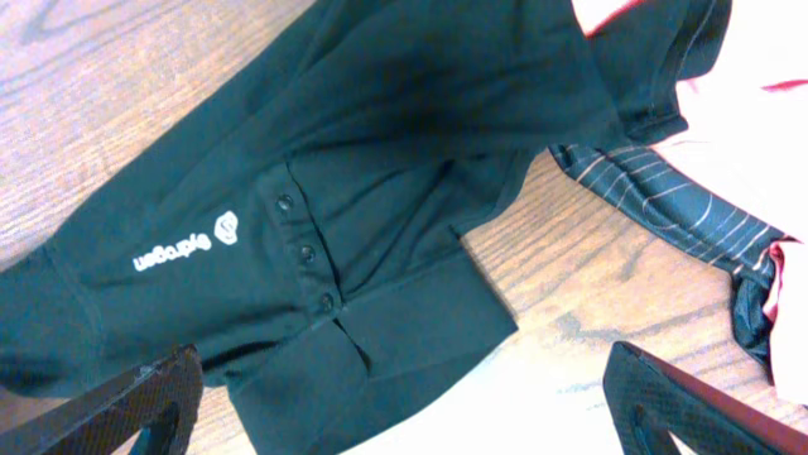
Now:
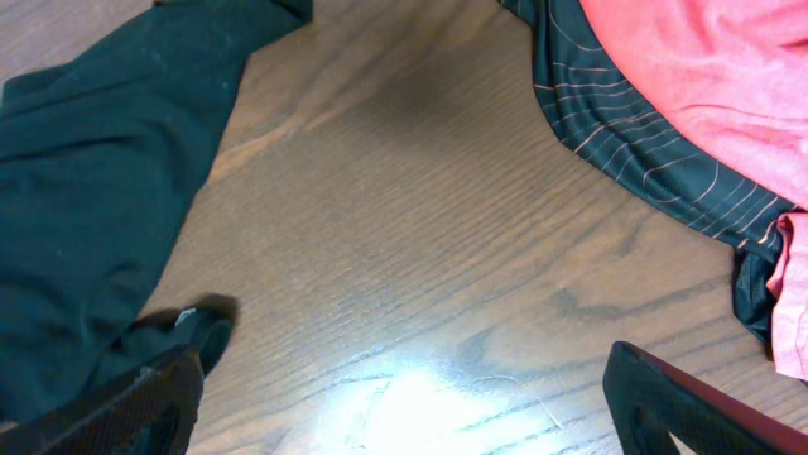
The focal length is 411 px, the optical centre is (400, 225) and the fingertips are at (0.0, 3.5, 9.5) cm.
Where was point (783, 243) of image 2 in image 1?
[776, 269]
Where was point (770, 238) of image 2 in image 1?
[764, 264]
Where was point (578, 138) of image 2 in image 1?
[580, 167]
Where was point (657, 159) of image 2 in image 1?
[654, 188]
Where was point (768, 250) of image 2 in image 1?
[762, 277]
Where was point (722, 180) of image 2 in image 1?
[716, 208]
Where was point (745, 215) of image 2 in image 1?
[739, 242]
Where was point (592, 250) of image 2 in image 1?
[594, 276]
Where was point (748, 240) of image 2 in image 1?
[742, 267]
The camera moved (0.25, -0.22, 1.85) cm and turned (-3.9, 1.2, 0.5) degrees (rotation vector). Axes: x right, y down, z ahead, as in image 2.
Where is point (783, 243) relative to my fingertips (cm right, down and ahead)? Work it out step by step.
Match in image 1: (776, 269)
Lens distortion: small
With the camera's turn undone = (776, 269) rotated by (3.9, -1.2, -0.5) degrees = (759, 237)
Disparity in x = 759 - 783 = -24 px
Pixels from centre = 759 - 400 = 359 px
Depth = (focal length * move right - pixels from centre * move ahead) / disparity = (411 * 0.25 - 359 * 1.85) / (-24) = (102.75 - 664.15) / (-24) = -561.4 / (-24) = 23.4 cm
Right of the camera ≈ 22.1 cm
Down from the camera ≈ 1.0 cm
From the fingertips = (right, down, depth) - fingertips = (22.1, 1.0, 23.4) - (0.0, 3.5, 9.5) = (22.1, -2.5, 13.9) cm
Between the fingers? no
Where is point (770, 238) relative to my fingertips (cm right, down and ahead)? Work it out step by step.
Match in image 1: (764, 264)
Lens distortion: small
With the camera's turn undone = (764, 264) rotated by (3.9, -1.2, -0.5) degrees = (748, 232)
Disparity in x = 748 - 770 = -22 px
Pixels from centre = 748 - 400 = 348 px
Depth = (focal length * move right - pixels from centre * move ahead) / disparity = (411 * 0.25 - 348 * 1.85) / (-22) = (102.75 - 643.8) / (-22) = -541.05 / (-22) = 24.6 cm
Right of the camera ≈ 22.5 cm
Down from the camera ≈ 0.8 cm
From the fingertips = (right, down, depth) - fingertips = (22.5, 0.8, 24.6) - (0.0, 3.5, 9.5) = (22.5, -2.7, 15.1) cm
Between the fingers? no
